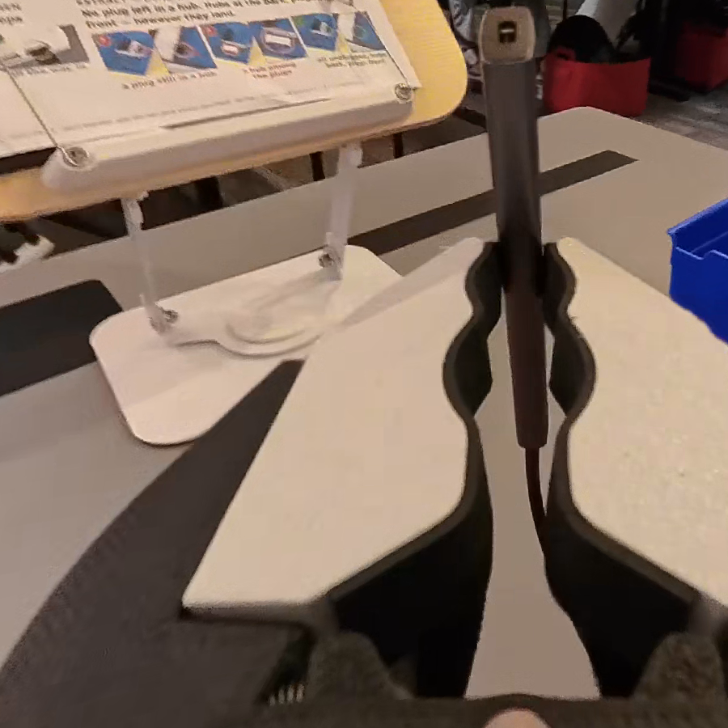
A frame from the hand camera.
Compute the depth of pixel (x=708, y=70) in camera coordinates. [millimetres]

The estimated depth of pixel (x=708, y=70) from the camera is 2937 millimetres.

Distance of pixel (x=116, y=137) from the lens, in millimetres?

Looking through the camera, pixel (x=116, y=137) is about 371 millimetres away.

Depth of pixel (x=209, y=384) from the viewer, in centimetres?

From the lens, pixel (x=209, y=384) is about 48.4 centimetres away.

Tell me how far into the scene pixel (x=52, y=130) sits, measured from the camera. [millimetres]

The distance between the lens and pixel (x=52, y=130) is 366 millimetres.

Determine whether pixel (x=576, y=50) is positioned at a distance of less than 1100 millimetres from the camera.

no

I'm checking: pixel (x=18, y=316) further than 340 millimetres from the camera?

yes

